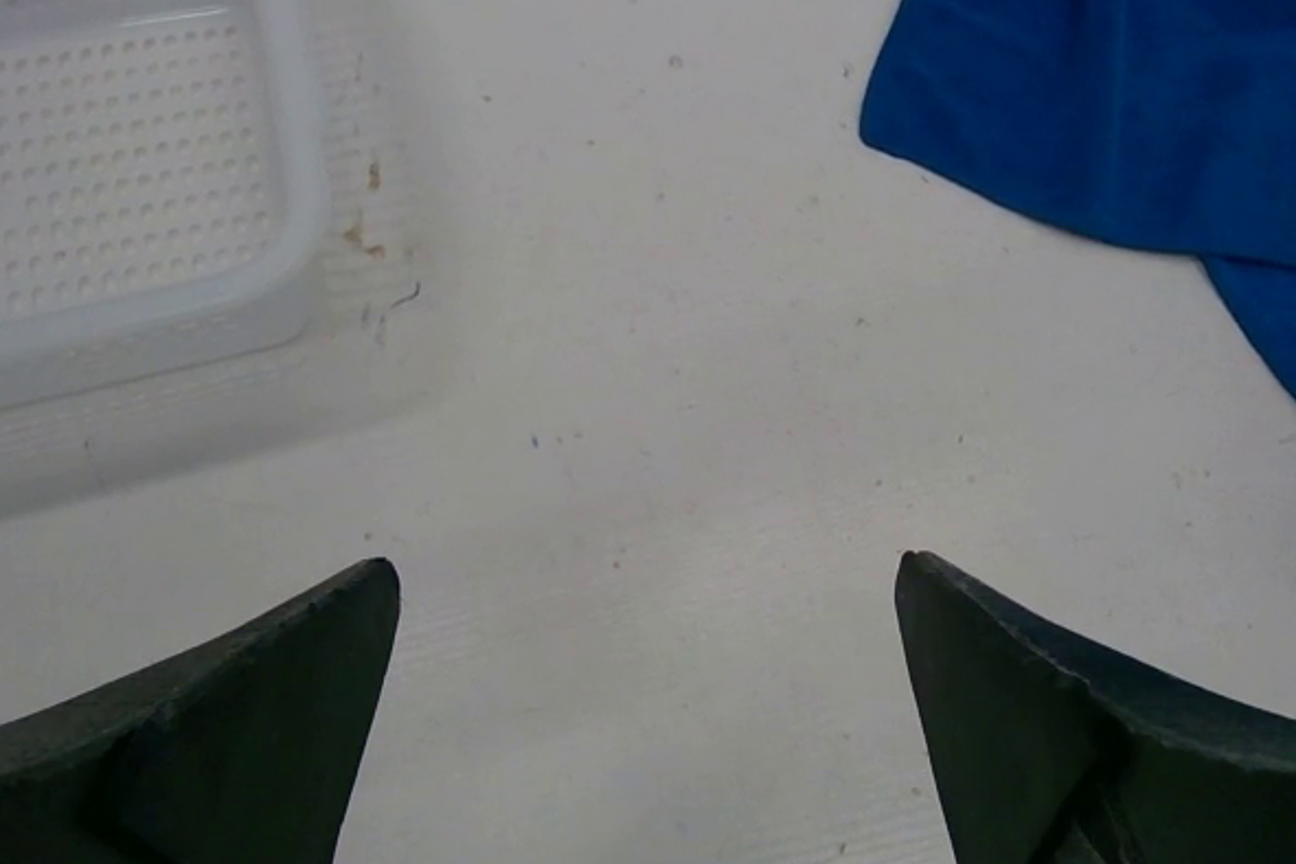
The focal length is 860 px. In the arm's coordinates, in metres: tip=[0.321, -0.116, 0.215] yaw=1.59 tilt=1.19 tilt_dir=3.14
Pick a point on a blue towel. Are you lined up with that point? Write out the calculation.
Blue towel: at (1147, 69)
Spot straight below the gripper: (640, 664)
Gap right in the image ~ 0.261 m
Gap up in the image ~ 0.300 m
Image right, in the arm's axes = (cos(yaw), sin(yaw)) = (cos(1.59), sin(1.59)) = (-0.019, 1.000)
Image up, in the arm's axes = (-sin(yaw), cos(yaw)) = (-1.000, -0.019)
Move = gap right * image right + gap up * image up = 0.261 * (-0.019, 1.000) + 0.300 * (-1.000, -0.019) = (-0.305, 0.255) m
Goal = tip + move = (0.321, -0.116) + (-0.305, 0.255) = (0.016, 0.139) m
Length of the move = sqrt((-0.305)**2 + 0.255**2) = 0.398 m
Lined up (within 0.02 m)? 0.398 >= 0.02, so no
